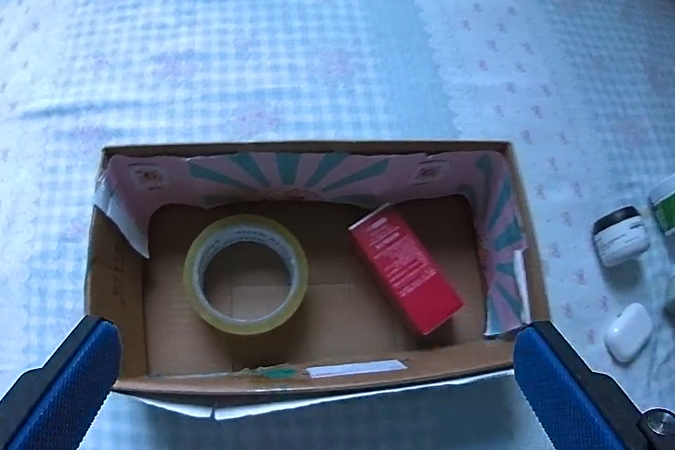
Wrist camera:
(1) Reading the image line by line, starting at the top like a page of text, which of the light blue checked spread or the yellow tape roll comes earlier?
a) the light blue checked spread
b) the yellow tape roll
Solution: a
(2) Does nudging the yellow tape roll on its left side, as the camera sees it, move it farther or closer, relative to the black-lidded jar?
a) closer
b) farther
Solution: a
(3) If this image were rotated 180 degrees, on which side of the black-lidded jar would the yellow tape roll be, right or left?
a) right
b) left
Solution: a
